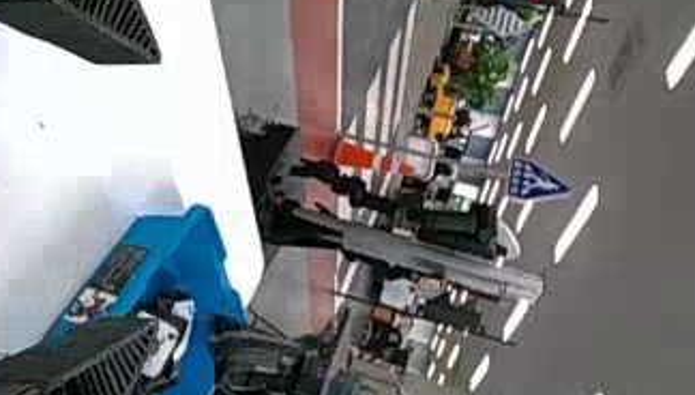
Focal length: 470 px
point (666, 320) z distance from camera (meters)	3.2
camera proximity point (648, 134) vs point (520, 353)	point (648, 134)
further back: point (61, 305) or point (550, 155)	point (550, 155)
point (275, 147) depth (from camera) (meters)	2.1
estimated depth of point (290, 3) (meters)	2.7
